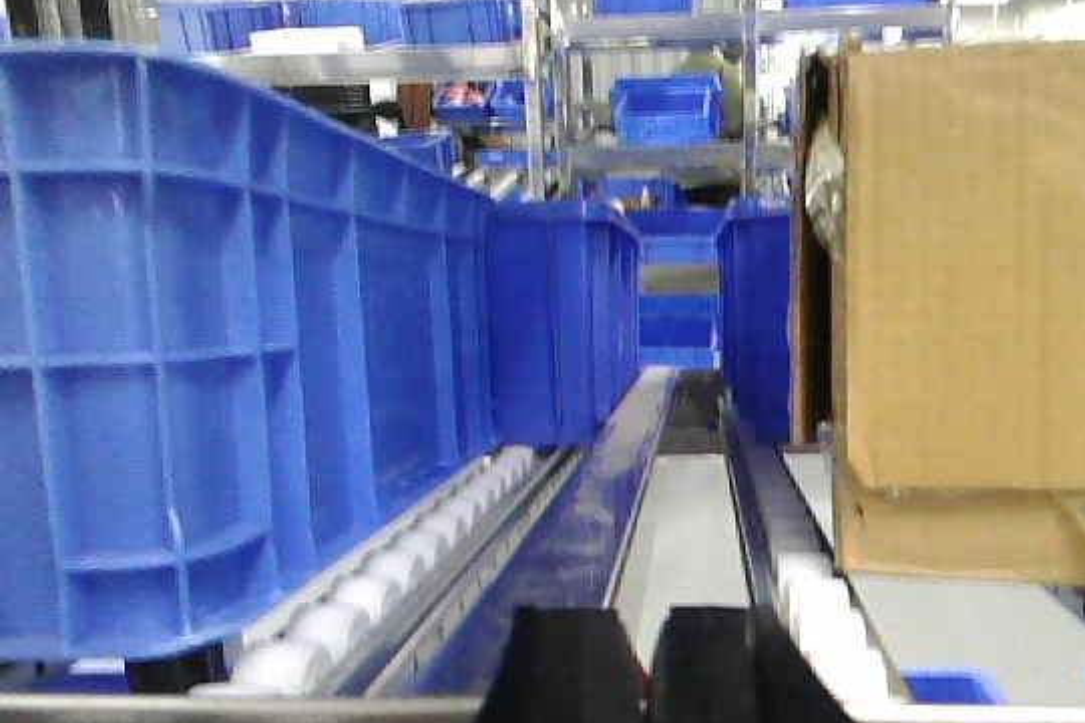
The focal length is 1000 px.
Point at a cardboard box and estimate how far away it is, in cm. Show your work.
Pixel: (1059, 292)
Endpoints: (1058, 45), (1058, 579)
Apparent span = 579 - 45 = 534 px
True span ≈ 18.5 cm
Depth = focal length * true span / apparent span = 1000 * 18.5 / 534 = 34.6 cm
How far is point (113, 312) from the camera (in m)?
0.26
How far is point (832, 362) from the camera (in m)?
0.37
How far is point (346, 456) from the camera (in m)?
0.39
